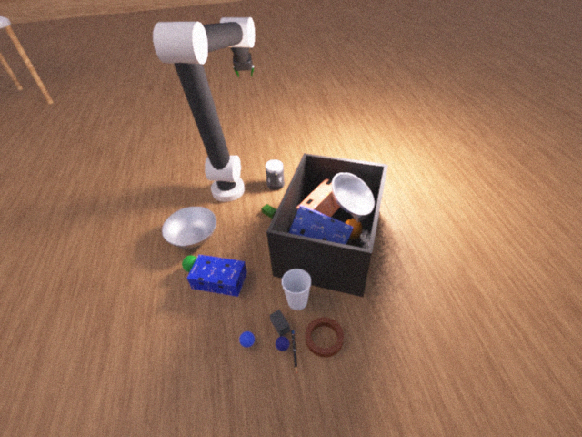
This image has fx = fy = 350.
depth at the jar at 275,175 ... 1389 millimetres.
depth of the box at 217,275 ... 1087 millimetres.
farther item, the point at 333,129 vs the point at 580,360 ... The point at 333,129.
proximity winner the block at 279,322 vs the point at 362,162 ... The block at 279,322.
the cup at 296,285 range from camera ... 1070 millimetres.
